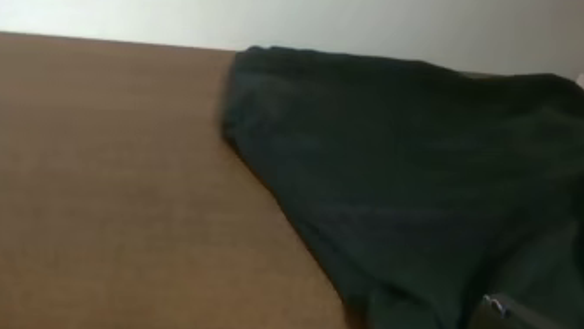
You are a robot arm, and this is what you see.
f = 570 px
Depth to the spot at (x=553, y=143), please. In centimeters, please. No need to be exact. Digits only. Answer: 47
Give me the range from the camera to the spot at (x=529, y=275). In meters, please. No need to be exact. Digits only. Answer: 0.35
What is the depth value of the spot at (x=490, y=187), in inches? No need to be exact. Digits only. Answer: 17
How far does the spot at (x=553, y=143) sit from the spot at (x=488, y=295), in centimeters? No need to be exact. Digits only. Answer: 17
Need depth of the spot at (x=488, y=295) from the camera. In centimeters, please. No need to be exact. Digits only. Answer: 35
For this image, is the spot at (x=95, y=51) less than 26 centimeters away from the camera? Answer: No.
